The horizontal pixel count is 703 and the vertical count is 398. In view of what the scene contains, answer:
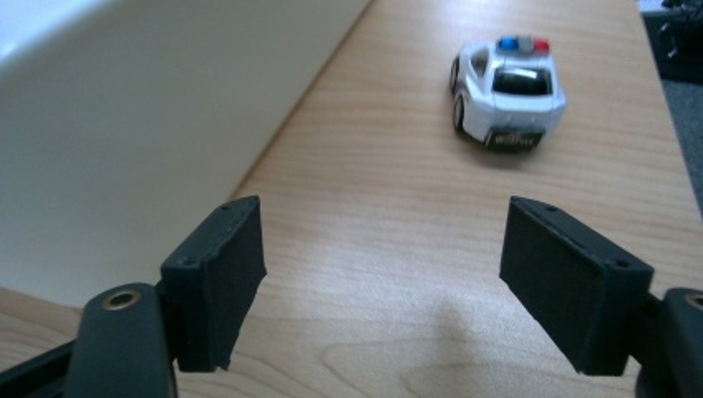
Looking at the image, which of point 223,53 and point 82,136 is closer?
point 82,136

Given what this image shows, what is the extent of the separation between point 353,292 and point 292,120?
0.091 m

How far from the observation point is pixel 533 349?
122 millimetres

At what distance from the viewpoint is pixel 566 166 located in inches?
6.32

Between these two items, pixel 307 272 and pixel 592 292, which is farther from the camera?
pixel 307 272

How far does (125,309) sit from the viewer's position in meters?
0.060

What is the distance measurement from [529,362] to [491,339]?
1.4cm

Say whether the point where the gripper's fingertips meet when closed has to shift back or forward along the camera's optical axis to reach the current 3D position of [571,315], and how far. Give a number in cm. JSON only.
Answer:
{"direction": "back", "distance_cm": 4.0}

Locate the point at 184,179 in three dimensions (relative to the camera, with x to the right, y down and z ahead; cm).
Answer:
(-5.0, -0.6, 10.8)

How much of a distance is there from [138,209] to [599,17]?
267 mm

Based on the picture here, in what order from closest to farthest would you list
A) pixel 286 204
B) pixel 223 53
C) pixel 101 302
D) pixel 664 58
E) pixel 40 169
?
pixel 101 302
pixel 40 169
pixel 223 53
pixel 286 204
pixel 664 58

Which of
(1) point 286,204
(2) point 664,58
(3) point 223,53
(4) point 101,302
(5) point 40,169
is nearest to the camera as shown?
(4) point 101,302

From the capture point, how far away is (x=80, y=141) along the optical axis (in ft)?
0.301

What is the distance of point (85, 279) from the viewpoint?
0.092 metres

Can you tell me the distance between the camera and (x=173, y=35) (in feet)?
0.285

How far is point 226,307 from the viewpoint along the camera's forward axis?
73 mm

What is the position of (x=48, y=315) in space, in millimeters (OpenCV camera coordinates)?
(-112, 44, 132)

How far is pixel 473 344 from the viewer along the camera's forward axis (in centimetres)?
12.3

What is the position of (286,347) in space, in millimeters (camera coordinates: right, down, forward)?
(-22, 51, 124)

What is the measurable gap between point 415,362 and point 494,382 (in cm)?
2.6

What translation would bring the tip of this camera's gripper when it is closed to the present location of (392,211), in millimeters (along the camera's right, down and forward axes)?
(8, -1, 38)

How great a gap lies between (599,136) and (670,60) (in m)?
1.332

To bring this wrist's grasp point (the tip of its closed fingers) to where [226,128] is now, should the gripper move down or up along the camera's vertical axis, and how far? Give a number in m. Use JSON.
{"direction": "up", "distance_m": 0.033}

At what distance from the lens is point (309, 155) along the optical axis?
0.167 metres

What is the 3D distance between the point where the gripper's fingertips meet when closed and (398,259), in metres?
0.033

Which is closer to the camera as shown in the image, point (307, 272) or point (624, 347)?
point (624, 347)

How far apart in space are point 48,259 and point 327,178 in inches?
3.88
